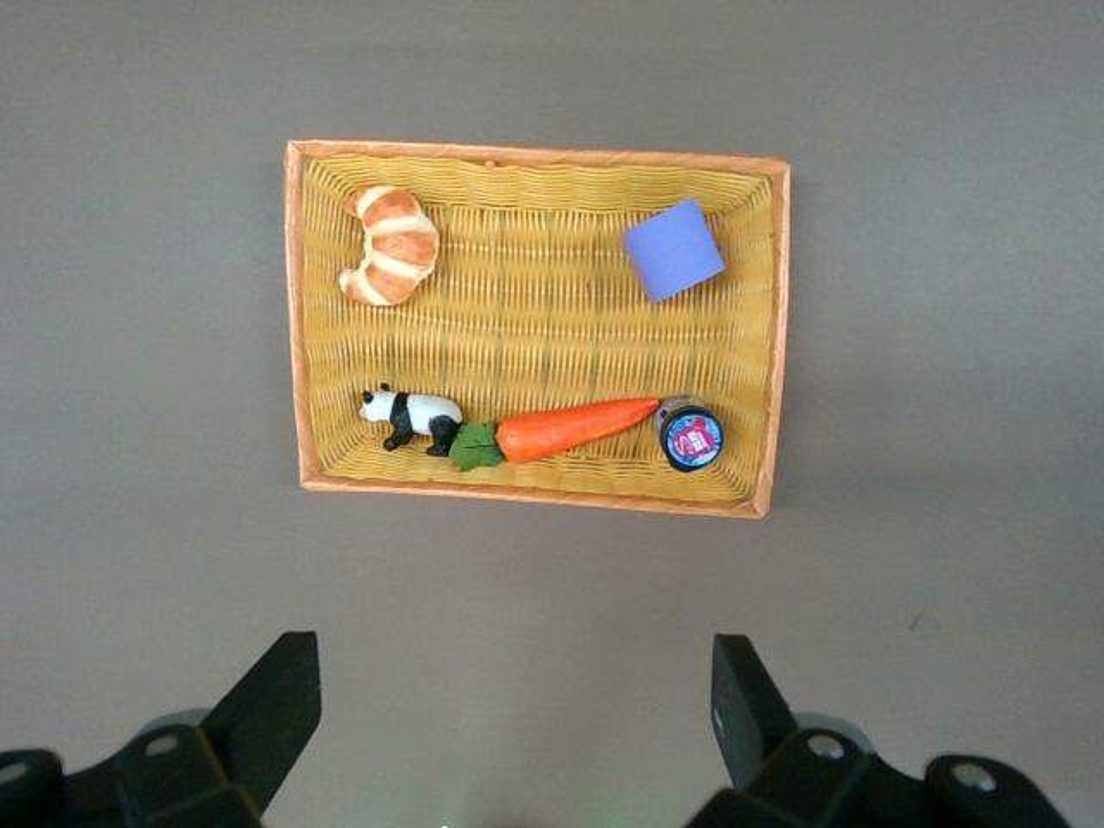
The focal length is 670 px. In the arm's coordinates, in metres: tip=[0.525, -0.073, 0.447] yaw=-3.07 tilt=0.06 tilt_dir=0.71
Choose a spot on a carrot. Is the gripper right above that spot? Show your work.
Carrot: pixel (539, 435)
Going straight down, the gripper lands at: (571, 431)
Error right in the image ≈ -0.028 m
Error up in the image ≈ -0.003 m
Image right, in the arm's axes = (cos(yaw), sin(yaw)) = (cos(-3.07), sin(-3.07)) = (-0.997, -0.072)
Image up, in the arm's axes = (-sin(yaw), cos(yaw)) = (0.072, -0.997)
Move = error right × image right + error up × image up = -0.028 × (-0.997, -0.072) + (-0.003) × (0.072, -0.997) = (0.028, 0.005) m
New position = tip + move = (0.525, -0.073) + (0.028, 0.005) = (0.553, -0.068) m
Length of the move = √(0.028² + 0.005²) = 0.028 m
Lined up (within 0.02 m)? 0.028 ≥ 0.02, so no
